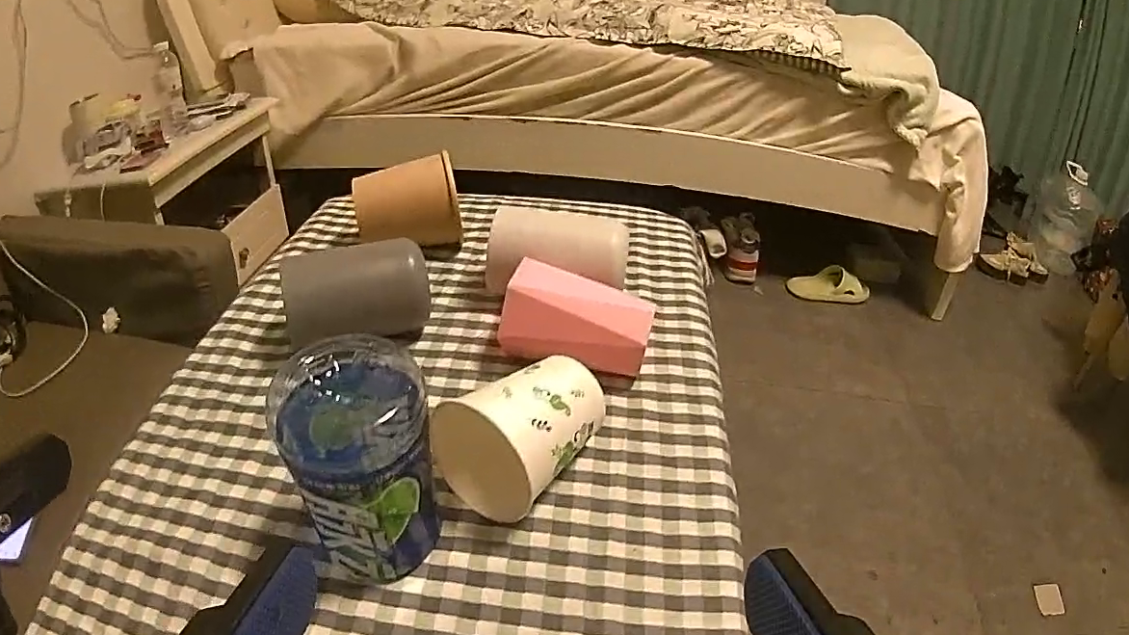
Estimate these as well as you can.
the white cup seen at x=503, y=440 width across: 6.1 cm
real length of the white cup seen at x=503, y=440: 9.8 cm
the pink block z distance from camera: 38.0 cm
